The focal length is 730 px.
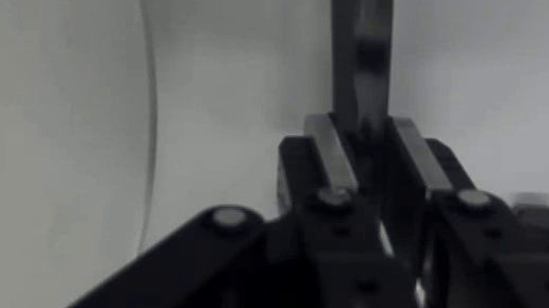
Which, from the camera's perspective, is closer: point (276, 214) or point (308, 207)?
point (308, 207)

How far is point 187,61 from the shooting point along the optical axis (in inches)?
6.70

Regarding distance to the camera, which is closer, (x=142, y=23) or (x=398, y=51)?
(x=142, y=23)

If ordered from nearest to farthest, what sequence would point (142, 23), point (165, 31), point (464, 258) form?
1. point (464, 258)
2. point (142, 23)
3. point (165, 31)

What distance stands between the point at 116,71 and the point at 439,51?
0.076 meters

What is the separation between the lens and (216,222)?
4.72 inches

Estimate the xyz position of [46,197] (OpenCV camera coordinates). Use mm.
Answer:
(-50, 9, 158)

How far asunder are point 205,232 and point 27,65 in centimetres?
6.5

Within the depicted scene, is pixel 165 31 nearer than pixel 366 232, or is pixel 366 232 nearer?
pixel 366 232

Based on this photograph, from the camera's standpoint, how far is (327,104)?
0.571 feet

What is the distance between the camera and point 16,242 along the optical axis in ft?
0.526

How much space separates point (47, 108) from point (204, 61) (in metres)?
0.038

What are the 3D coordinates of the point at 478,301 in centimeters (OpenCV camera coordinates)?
(2.9, 2.1, 11.2)

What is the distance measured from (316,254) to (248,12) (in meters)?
0.078

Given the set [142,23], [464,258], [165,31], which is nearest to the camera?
[464,258]

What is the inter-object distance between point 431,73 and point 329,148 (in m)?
0.040

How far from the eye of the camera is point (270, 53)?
171 mm

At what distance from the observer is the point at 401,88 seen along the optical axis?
0.174 meters

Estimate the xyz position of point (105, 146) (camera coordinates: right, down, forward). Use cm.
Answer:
(-3.6, -0.2, 15.4)

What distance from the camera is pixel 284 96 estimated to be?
173 millimetres

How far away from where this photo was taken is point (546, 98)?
176 millimetres

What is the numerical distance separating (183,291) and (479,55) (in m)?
0.102

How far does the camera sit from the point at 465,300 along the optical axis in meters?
0.117
